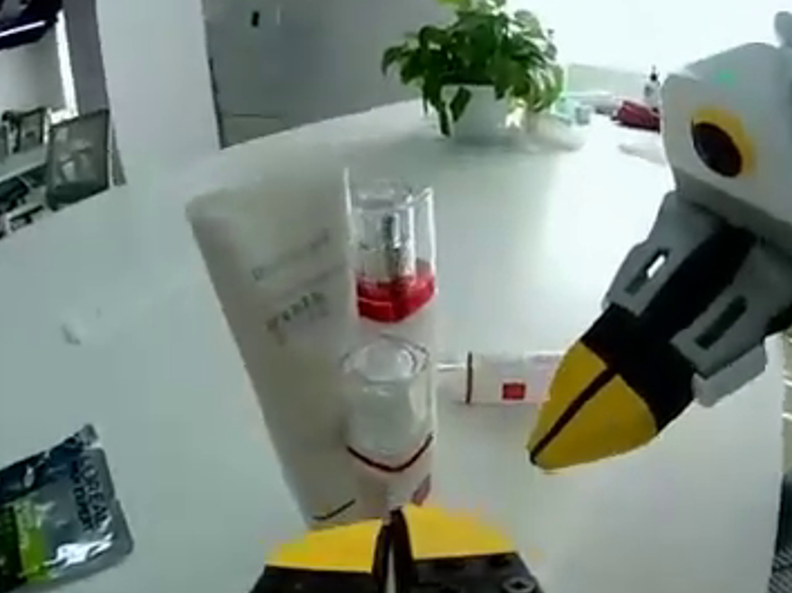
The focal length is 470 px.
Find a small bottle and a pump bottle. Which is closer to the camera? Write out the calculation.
Small bottle: pixel (388, 424), depth ≈ 16.5 cm
Pump bottle: pixel (392, 247), depth ≈ 18.6 cm
Comparison: 16.5 < 18.6
Closer: small bottle
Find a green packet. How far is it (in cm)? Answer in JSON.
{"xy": [25, 522], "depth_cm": 21.3}
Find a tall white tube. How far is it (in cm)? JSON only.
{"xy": [289, 350], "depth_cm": 15.6}
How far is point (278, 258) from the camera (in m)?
0.145
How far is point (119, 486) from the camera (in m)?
0.250
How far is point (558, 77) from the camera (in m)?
0.933
